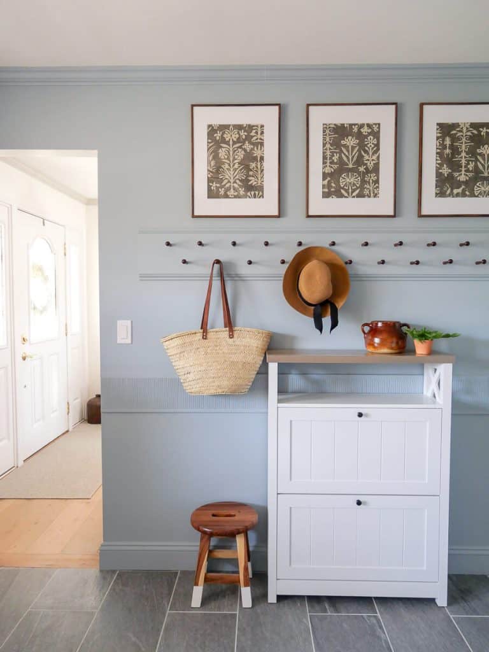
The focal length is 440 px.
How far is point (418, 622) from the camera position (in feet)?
5.97

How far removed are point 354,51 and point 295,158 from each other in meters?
0.51

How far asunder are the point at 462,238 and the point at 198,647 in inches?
82.7

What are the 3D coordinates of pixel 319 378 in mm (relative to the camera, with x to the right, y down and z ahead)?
(371, 258, 2164)

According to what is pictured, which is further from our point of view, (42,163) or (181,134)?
(42,163)

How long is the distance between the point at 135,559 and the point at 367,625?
1112 millimetres

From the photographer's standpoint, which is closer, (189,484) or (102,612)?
(102,612)

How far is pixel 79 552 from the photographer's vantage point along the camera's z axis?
7.62 ft

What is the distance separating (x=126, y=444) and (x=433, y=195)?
6.34 ft

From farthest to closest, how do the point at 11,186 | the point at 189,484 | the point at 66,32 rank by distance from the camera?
the point at 11,186
the point at 189,484
the point at 66,32

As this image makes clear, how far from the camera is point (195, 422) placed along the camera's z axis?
7.20 feet

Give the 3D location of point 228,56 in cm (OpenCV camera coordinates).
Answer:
(-7, -124, 202)

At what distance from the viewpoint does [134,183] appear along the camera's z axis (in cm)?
214

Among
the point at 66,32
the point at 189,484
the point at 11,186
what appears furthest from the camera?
the point at 11,186

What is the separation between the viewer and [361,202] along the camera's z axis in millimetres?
2111

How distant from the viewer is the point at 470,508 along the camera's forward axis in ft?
7.13

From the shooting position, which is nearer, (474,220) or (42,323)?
(474,220)

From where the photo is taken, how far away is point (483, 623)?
181 centimetres

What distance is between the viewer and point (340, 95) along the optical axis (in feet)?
6.92

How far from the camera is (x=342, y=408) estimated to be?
1907 millimetres

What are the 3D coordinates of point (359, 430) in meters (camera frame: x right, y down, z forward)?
(0.50, 0.45, 1.91)

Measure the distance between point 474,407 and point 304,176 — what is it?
1.41 m

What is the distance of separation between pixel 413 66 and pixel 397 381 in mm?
1501
